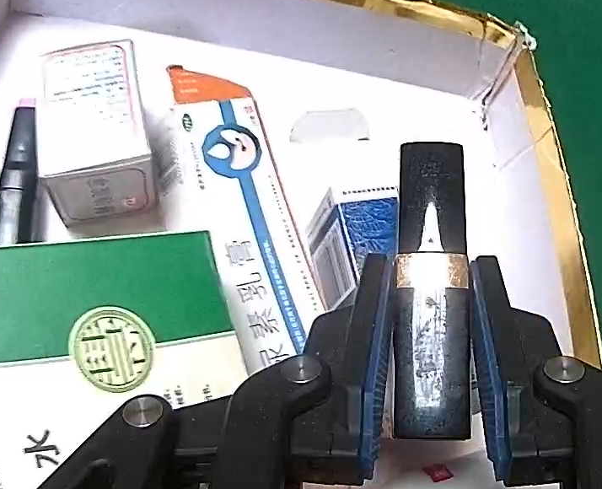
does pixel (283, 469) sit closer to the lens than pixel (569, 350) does yes
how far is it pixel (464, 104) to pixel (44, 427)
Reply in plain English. My estimate is 20.8 cm.
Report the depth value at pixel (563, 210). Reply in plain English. It's roughly 16.6 cm from the lens.
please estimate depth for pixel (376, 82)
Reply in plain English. 21.7 cm or so.
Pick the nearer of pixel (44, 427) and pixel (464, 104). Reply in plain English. The closer one is pixel (44, 427).
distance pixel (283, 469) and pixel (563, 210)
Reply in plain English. roughly 14.4 cm
